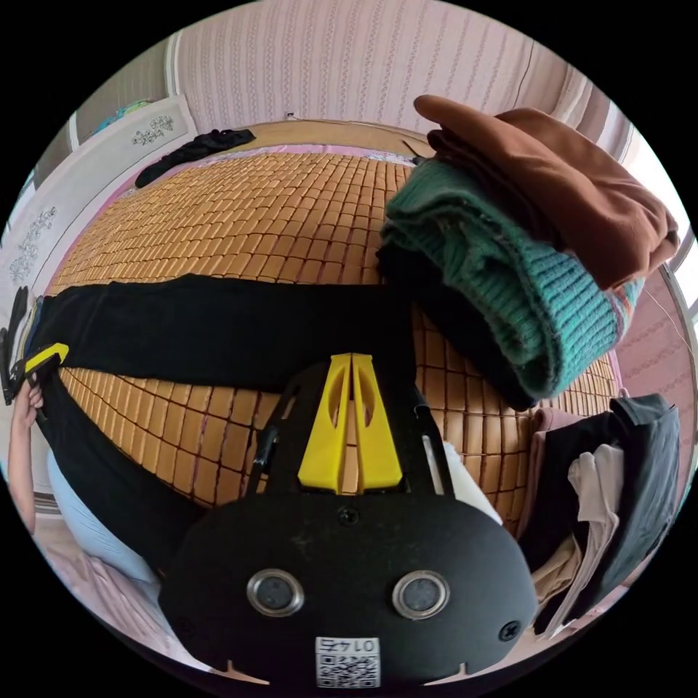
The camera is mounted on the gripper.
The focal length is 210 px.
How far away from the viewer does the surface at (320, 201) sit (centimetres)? 32.6 cm
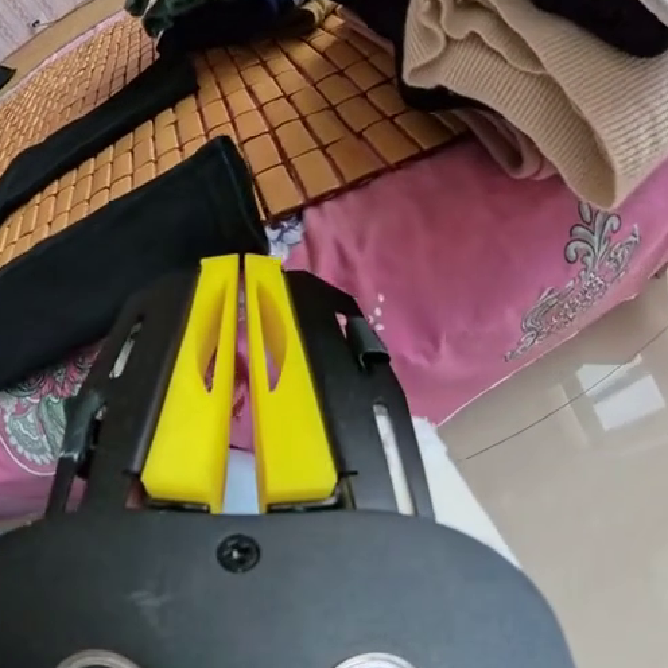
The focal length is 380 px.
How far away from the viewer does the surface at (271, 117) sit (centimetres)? 28.2 cm
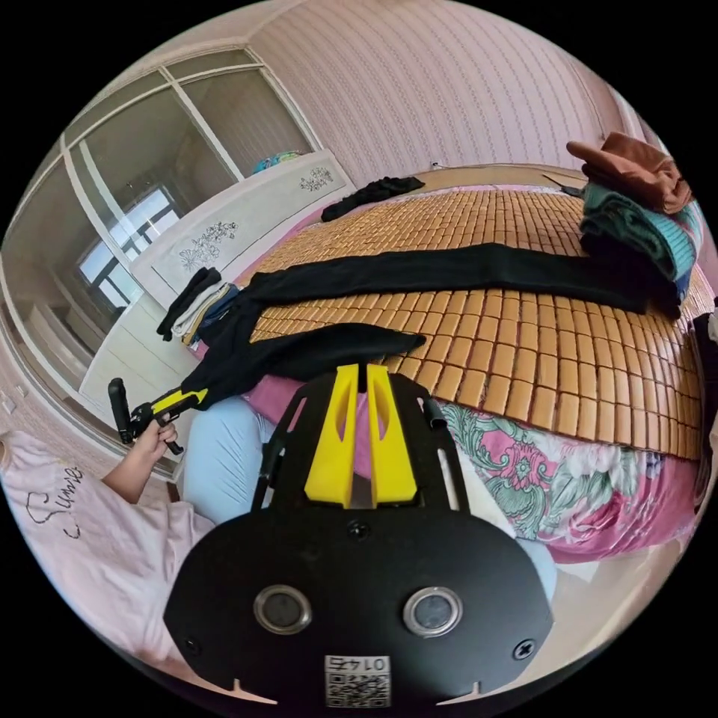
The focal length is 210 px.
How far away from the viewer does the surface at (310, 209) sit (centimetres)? 149.5 cm
